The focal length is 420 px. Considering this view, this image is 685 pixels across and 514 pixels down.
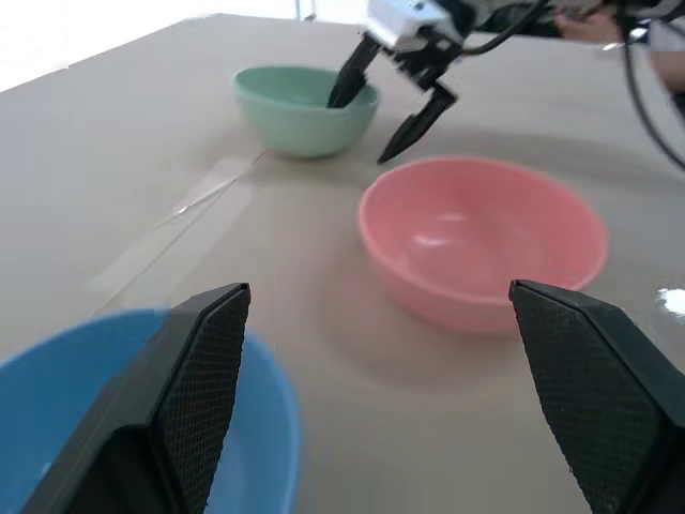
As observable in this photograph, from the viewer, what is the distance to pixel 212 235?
12.89 inches

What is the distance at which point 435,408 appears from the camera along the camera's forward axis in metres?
0.210

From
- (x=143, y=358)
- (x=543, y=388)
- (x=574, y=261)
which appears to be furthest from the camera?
(x=574, y=261)

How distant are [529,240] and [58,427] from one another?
0.291m

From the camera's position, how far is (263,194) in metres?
0.365

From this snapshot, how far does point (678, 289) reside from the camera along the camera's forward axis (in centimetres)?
27.1

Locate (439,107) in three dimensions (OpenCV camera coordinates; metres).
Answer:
(0.083, -0.130, 0.361)

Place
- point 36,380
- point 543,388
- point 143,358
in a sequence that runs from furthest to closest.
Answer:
point 36,380 → point 543,388 → point 143,358

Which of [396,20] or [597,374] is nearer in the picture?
[597,374]

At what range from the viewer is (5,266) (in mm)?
309

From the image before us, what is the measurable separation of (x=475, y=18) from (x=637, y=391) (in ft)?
1.089

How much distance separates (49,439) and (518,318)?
0.206 metres

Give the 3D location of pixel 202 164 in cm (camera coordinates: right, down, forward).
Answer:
(-13.6, -9.2, 40.8)

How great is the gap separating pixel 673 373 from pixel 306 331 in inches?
7.94

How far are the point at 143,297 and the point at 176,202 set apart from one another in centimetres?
11.2

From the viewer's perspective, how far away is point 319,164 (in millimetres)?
399

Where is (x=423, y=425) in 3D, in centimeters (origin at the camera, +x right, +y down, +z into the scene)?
(3.9, 8.1, 20.3)

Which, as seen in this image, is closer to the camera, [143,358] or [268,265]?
[143,358]

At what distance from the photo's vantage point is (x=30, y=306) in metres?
0.277

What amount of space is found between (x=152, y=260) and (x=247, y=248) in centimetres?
7.0

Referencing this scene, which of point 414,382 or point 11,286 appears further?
point 11,286

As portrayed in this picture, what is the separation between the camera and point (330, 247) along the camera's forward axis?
0.304 m

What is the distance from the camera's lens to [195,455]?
6.7cm
